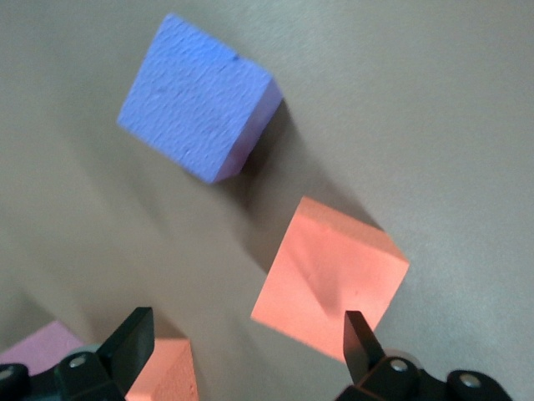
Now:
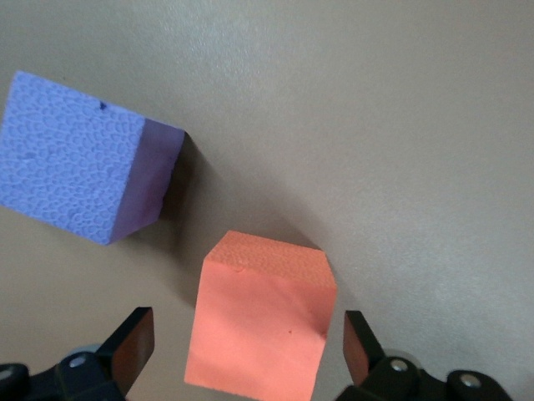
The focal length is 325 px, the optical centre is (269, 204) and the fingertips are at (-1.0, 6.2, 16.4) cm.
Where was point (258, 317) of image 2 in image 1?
[331, 274]
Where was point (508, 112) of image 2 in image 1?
out of view
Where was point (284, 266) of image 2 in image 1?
[359, 235]
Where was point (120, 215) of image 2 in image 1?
[226, 160]
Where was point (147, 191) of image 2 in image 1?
[246, 144]
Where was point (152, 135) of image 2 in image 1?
[268, 93]
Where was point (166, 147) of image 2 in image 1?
[269, 107]
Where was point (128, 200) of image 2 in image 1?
[235, 147]
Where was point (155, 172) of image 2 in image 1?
[256, 128]
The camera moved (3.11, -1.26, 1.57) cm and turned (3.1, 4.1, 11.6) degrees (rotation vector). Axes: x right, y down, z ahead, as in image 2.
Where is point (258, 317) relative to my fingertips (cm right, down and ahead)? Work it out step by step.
Same point in image 1: (331, 274)
Lens distortion: small
Without the rotation = (331, 274) rotated by (-3.1, -4.1, -11.6) degrees = (322, 280)
Parallax in x = 322 − 258 = 64 px
Pixels from centre = 322 − 269 = 53 px
Depth = (focal length × move right − pixels from centre × move ahead) / parallax = (325 × 3.11 − 53 × 1.57) / 64 = (1010.75 − 83.21) / 64 = 927.54 / 64 = 14.5 cm
Right of the camera = (x − centre x) × depth / focal length = (258 − 269) × 14.5 / 325 = -0.5 cm
Down from the camera = (y − centre y) × depth / focal length = (317 − 204) × 14.5 / 325 = 5.0 cm
From the fingertips = (right, down, depth) − fingertips = (-0.5, 5.0, 14.5) − (-1.0, 6.2, 16.4) = (0.5, -1.2, -1.9) cm
Would the fingertips close on that exact spot? maybe
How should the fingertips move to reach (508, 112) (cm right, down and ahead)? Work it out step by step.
Same point in image 1: out of view, so can't triangulate
Depth ≈ 18.1 cm
Right of the camera ≈ 13.5 cm
Down from the camera ≈ -5.2 cm
From the fingertips = (right, down, depth) − fingertips = (13.5, -5.2, 18.1) − (-1.0, 6.2, 16.4) = (14.5, -11.4, 1.7) cm
Would the fingertips close on that exact spot? no
